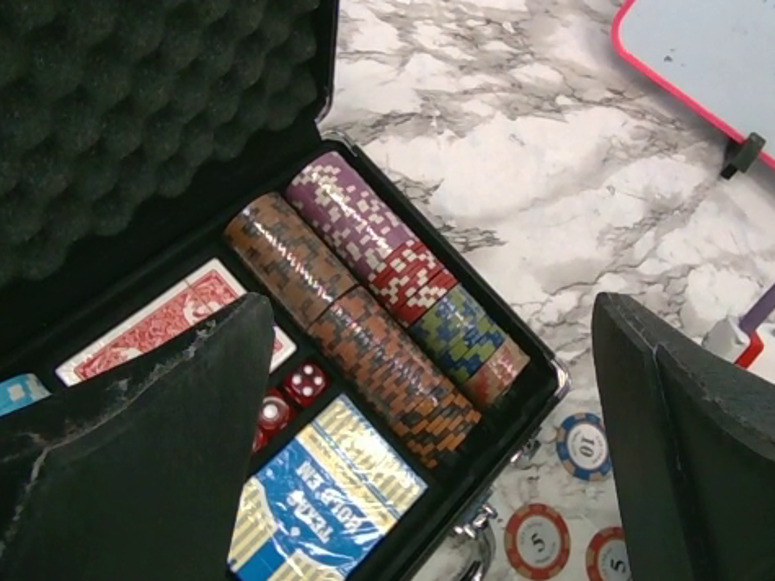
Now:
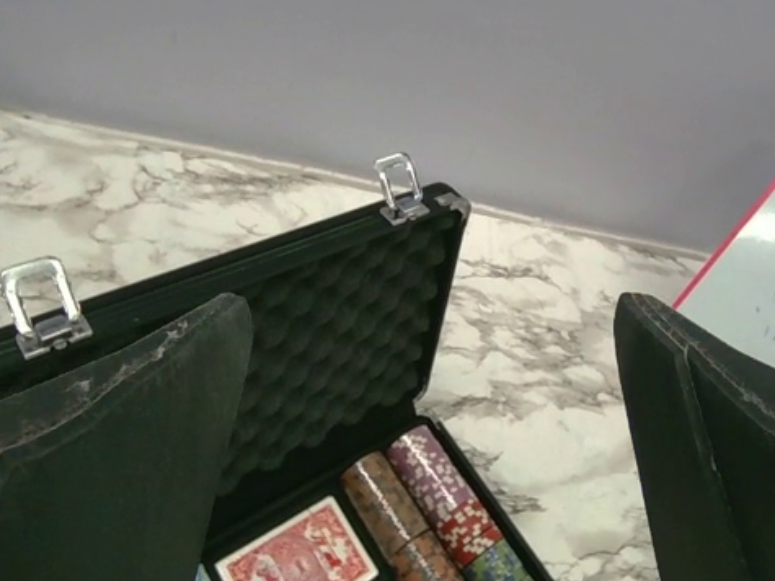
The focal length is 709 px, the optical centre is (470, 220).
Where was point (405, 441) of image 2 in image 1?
[309, 174]
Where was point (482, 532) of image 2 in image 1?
[429, 280]
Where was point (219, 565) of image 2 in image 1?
[62, 370]
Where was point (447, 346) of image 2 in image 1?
[355, 51]
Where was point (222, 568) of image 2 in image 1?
[67, 373]
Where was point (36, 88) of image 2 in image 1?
out of view
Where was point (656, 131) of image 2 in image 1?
out of view
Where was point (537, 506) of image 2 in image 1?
[495, 240]
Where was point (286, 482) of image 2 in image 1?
[142, 248]
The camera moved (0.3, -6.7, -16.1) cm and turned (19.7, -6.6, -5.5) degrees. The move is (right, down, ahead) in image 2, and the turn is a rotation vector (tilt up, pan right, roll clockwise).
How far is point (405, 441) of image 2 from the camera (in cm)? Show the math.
Same point in image 1: (309, 174)
Lens distortion: small
With the camera's turn undone = (309, 174) rotated by (-19.7, 6.6, 5.5) degrees = (383, 410)
Shift in y = 410 - 441 = -31 px
Pixels from centre = 410 - 220 = 190 px
Depth = (focal length * move down - pixels from centre * move ahead) / shift = (709 * (-6.7) - 190 * (-16.1)) / (-31) = (-4750.3 - (-3059)) / (-31) = -1691.3 / (-31) = 54.6 cm
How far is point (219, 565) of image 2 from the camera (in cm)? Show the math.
Same point in image 1: (62, 370)
Lens distortion: small
With the camera's turn undone = (62, 370) rotated by (-19.7, 6.6, 5.5) degrees = (95, 595)
Shift in x = 95 - 219 = -124 px
Pixels from centre = 95 - 470 = -375 px
Depth = (focal length * move right - pixels from centre * move ahead) / shift = (709 * 0.3 - (-375) * (-16.1)) / (-124) = (212.7 - 6037.5) / (-124) = -5824.8 / (-124) = 47.0 cm
